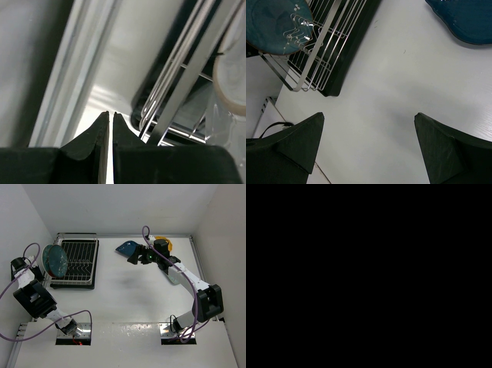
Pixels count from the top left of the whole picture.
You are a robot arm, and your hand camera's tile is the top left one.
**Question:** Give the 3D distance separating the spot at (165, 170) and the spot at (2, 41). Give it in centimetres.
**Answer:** Roughly 23.3 cm in a straight line.

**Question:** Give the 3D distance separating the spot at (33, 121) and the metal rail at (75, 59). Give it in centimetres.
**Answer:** Roughly 12.8 cm in a straight line.

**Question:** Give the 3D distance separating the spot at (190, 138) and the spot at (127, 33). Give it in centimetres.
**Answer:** Roughly 13.9 cm in a straight line.

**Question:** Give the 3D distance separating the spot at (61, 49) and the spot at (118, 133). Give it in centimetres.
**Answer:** Roughly 20.3 cm in a straight line.

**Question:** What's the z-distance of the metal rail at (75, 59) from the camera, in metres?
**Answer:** The depth is 0.258 m.

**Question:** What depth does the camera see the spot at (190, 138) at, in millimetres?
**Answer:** It's about 211 mm away.

